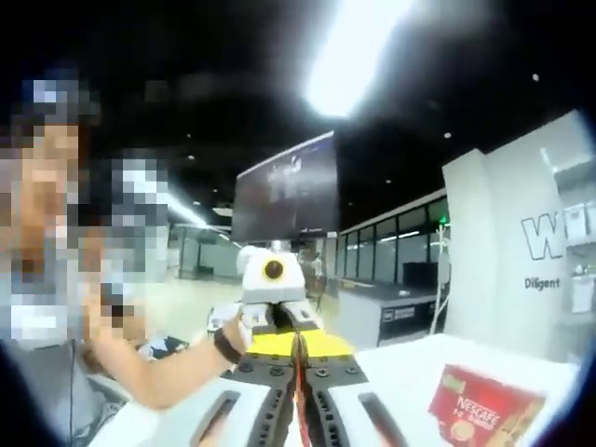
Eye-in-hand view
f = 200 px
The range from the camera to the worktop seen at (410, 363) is 0.50 m.
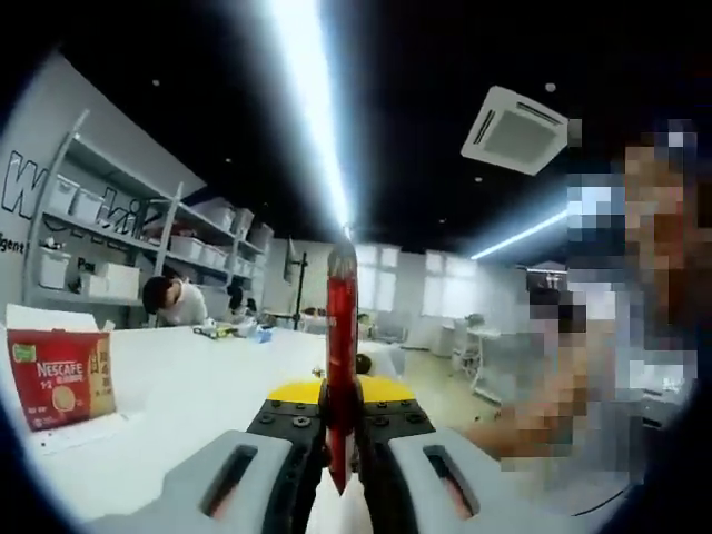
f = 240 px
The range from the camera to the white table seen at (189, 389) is 0.44 m.
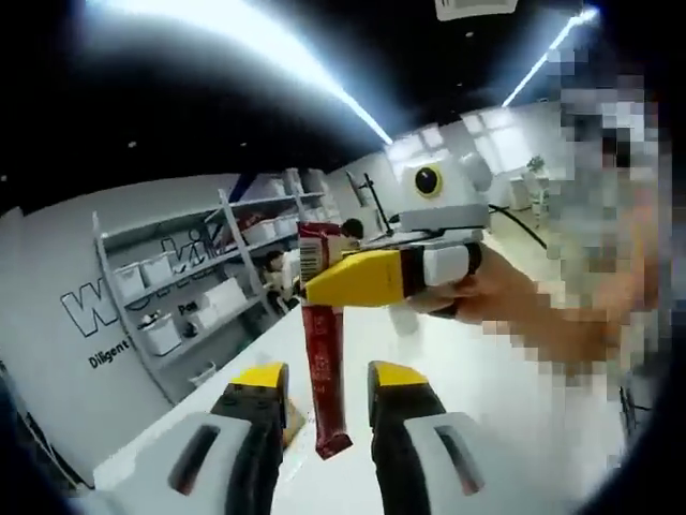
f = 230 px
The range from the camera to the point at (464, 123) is 3.67 m.
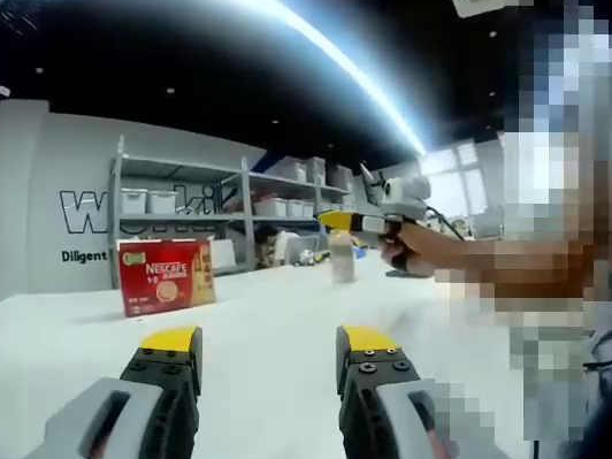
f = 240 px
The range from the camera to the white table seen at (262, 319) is 0.44 m.
